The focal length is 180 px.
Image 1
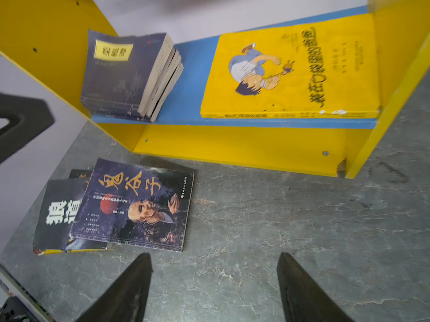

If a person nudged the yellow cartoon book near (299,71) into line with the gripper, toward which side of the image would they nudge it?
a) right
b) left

b

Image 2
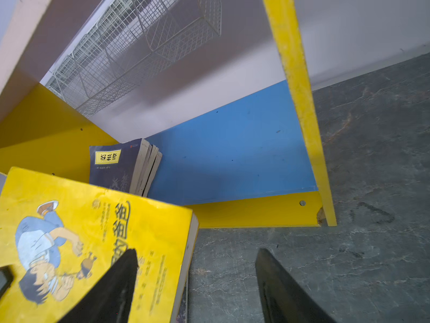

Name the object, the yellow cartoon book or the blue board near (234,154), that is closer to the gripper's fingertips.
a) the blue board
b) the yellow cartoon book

b

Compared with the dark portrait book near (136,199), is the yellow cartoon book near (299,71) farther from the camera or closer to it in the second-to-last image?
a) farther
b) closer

b

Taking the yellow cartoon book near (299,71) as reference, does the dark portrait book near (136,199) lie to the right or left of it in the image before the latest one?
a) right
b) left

b

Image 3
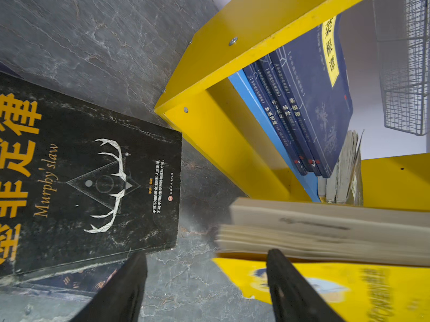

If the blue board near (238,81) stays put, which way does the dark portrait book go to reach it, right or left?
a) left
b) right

b

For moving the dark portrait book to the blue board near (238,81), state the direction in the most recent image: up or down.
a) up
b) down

a

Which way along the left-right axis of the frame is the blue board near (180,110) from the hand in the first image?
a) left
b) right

a

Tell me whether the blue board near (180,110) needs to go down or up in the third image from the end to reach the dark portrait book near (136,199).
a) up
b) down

b

